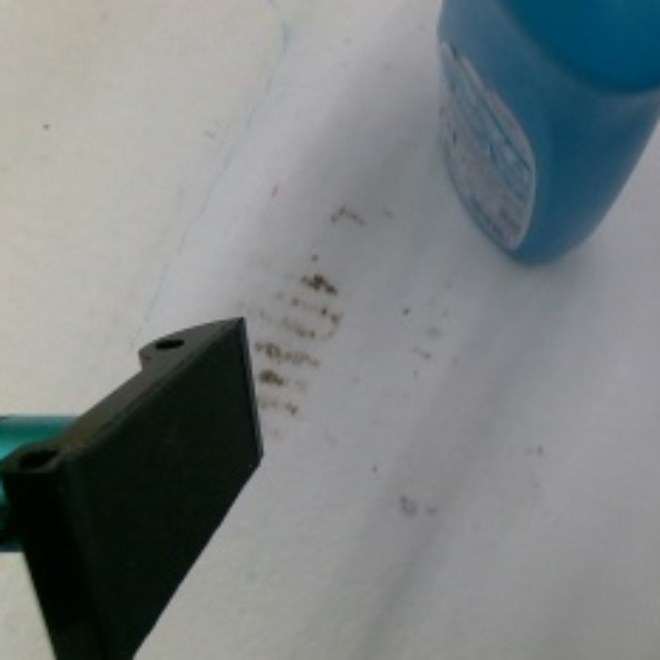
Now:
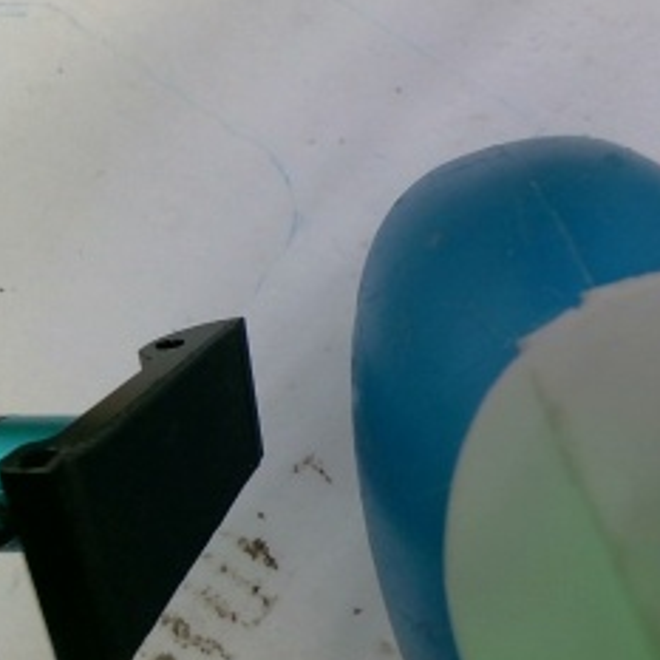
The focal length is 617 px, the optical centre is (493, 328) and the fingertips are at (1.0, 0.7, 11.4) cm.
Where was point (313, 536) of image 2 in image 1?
[359, 265]
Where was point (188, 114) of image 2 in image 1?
out of view
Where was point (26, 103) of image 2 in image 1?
out of view
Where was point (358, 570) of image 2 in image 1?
[400, 282]
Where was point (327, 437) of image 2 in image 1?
[354, 192]
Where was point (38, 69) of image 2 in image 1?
out of view
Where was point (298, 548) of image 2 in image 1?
[350, 275]
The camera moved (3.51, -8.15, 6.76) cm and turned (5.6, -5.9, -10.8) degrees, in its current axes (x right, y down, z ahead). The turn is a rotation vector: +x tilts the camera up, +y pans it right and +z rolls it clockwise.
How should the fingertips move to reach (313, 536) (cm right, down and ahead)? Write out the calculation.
Same point in image 1: (359, 265)
Lens distortion: small
Corrected for the turn = (359, 265) rotated by (-5.6, 5.9, 10.8) degrees = (433, 308)
Shift in y = 308 − 536 = -228 px
Pixels from centre = 308 − 328 = -20 px
Depth = (focal length × move down − pixels from centre × move ahead) / shift = (617 × (-8.15) − (-20) × 6.76) / (-228) = (-5028.55 − (-135.2)) / (-228) = -4893.35 / (-228) = 21.5 cm
Right of the camera = (x − centre x) × depth / focal length = (313 − 493) × 21.5 / 617 = -6.3 cm
Down from the camera = (y − centre y) × depth / focal length = (536 − 328) × 21.5 / 617 = 7.2 cm
Offset = (right, down, depth) − fingertips = (-6.3, 7.2, 21.5) − (1.0, 0.7, 11.4) = (-7.3, 6.5, 10.1) cm
Would closing now pinch that exact spot? no
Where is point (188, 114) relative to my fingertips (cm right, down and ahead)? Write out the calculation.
Same point in image 1: out of view, so can't triangulate
Depth ≈ 24.6 cm
Right of the camera ≈ -12.3 cm
Down from the camera ≈ -8.6 cm
Offset = (right, down, depth) − fingertips = (-12.3, -8.6, 24.6) − (1.0, 0.7, 11.4) = (-13.3, -9.3, 13.2) cm
Would closing now pinch that exact spot? no
